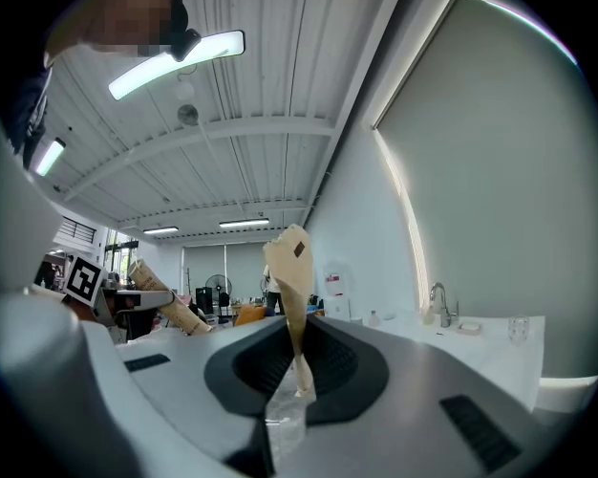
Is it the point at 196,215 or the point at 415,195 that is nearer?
the point at 415,195

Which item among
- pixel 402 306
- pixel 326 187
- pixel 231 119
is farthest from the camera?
pixel 326 187

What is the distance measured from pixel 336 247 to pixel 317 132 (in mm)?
1672

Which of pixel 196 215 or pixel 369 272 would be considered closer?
pixel 369 272

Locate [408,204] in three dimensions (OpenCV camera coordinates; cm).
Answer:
(92.3, -30.0, 103.7)

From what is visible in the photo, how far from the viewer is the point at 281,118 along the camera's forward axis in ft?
4.823

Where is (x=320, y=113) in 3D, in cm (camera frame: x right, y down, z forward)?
(26.9, -158.1, 148.1)

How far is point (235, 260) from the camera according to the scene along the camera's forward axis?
4.718 metres

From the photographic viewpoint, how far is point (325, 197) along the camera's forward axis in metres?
2.730

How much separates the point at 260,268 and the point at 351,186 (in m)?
4.021

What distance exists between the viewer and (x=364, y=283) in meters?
1.488

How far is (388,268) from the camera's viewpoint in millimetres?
1117

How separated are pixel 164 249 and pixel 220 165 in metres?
4.687

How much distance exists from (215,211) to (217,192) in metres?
0.650

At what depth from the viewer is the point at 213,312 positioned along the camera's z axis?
4122mm

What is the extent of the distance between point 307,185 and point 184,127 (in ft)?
7.797

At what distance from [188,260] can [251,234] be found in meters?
2.516

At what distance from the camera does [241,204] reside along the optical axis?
3312mm

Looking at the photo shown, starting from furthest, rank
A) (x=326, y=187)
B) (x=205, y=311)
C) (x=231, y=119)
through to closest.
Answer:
1. (x=205, y=311)
2. (x=326, y=187)
3. (x=231, y=119)

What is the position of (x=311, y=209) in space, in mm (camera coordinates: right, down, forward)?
(348, -788, 3853)

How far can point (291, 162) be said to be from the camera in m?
2.296

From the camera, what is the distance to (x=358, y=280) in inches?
63.41
